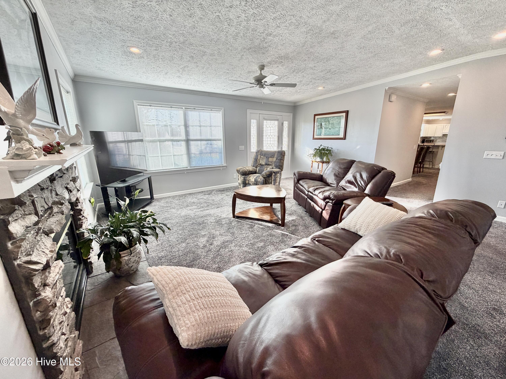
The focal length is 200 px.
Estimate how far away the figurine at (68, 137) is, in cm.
178.4
